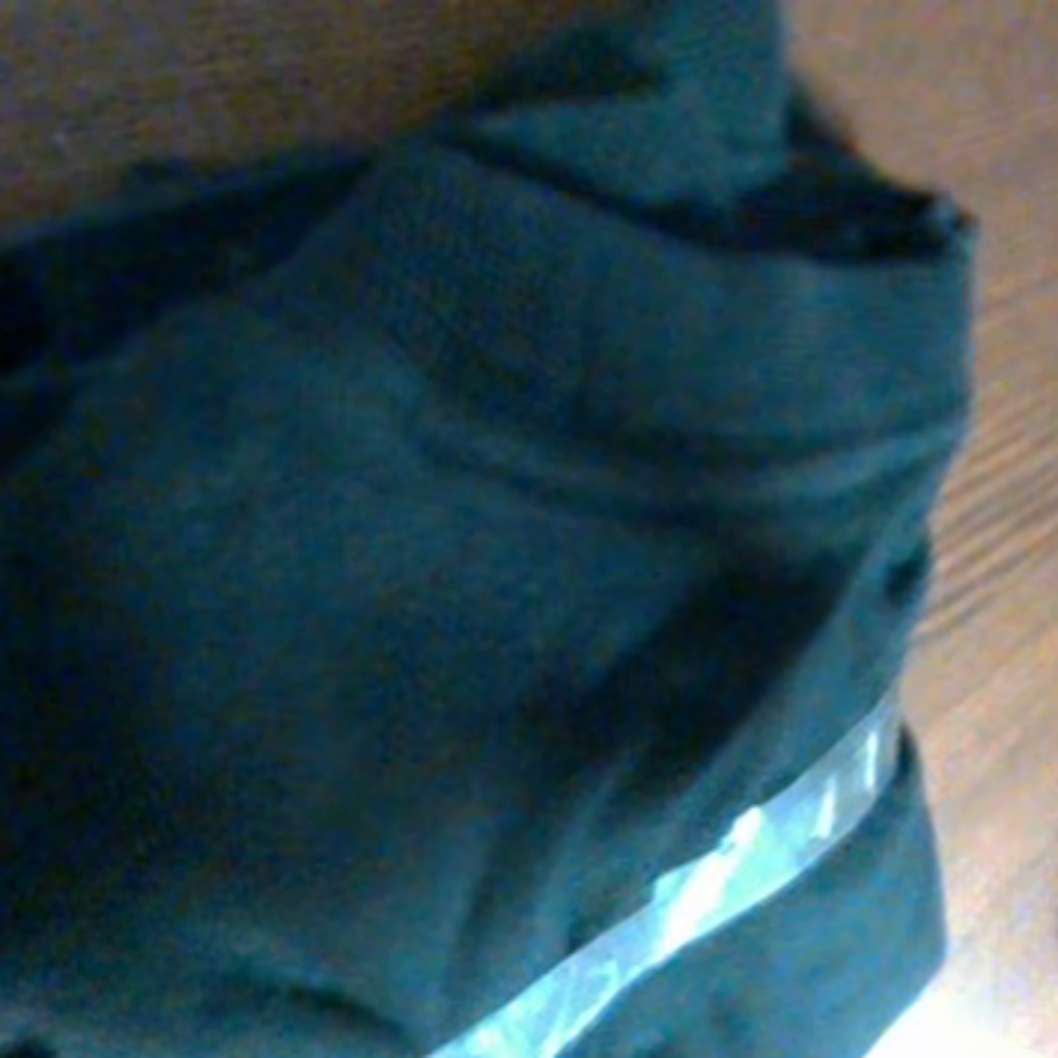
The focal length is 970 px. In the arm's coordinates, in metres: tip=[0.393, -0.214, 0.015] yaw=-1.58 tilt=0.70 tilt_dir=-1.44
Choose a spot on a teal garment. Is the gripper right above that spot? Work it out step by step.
Teal garment: at (353, 502)
Going straight down, the gripper lands at: (482, 824)
Offset right in the picture ≈ -0.010 m
Offset up in the picture ≈ 0.037 m
Picture right, in the arm's axes = (cos(yaw), sin(yaw)) = (cos(-1.58), sin(-1.58)) = (-0.009, -1.000)
Picture up, in the arm's axes = (-sin(yaw), cos(yaw)) = (1.000, -0.009)
Move = offset right * picture right + offset up * picture up = -0.010 * (-0.009, -1.000) + 0.037 * (1.000, -0.009) = (0.037, 0.010) m
Goal = tip + move = (0.393, -0.214) + (0.037, 0.010) = (0.430, -0.204) m
Distance to move = sqrt(0.037^2 + 0.010^2) = 0.038 m
Lined up (within 0.02 m)? 0.038 >= 0.02, so no
